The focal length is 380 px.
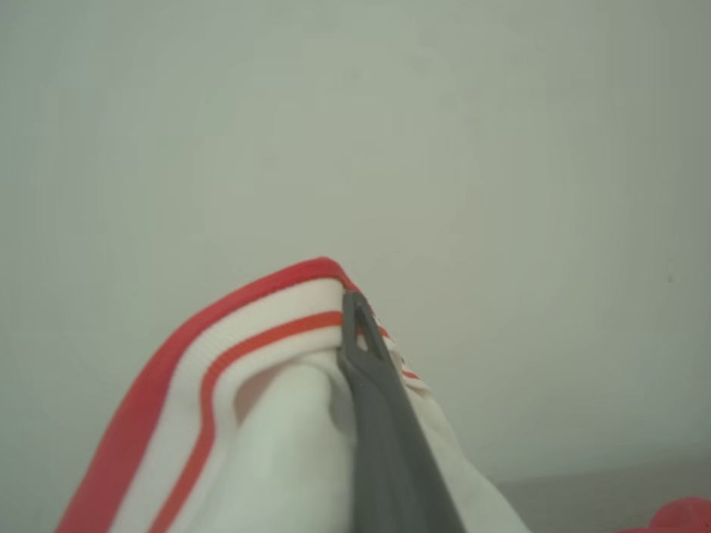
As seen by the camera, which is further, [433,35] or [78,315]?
[78,315]

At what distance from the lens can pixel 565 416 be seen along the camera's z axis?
56.5 cm

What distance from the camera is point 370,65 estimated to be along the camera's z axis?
556 millimetres

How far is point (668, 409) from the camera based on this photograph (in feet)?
1.789

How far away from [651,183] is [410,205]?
0.344 meters

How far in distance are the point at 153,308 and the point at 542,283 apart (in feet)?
2.100

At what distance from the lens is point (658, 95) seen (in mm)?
517

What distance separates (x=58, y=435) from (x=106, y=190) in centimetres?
48.8

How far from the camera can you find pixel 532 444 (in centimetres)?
57.3

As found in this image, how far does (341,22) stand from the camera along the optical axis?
55.3cm

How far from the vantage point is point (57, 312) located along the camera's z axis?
65.0 cm

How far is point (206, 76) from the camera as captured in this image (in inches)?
22.91

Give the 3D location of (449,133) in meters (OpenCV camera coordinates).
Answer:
(0.136, -0.195, 0.554)

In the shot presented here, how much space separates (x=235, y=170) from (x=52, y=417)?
0.601m

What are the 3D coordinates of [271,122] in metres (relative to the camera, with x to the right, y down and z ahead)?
(-0.130, -0.222, 0.580)

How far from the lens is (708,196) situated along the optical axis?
0.520 m

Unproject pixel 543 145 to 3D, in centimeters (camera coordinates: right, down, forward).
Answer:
(27.0, -17.4, 54.1)

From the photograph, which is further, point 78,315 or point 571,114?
point 78,315

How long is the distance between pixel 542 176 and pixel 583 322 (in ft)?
0.750

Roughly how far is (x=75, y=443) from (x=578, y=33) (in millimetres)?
1090
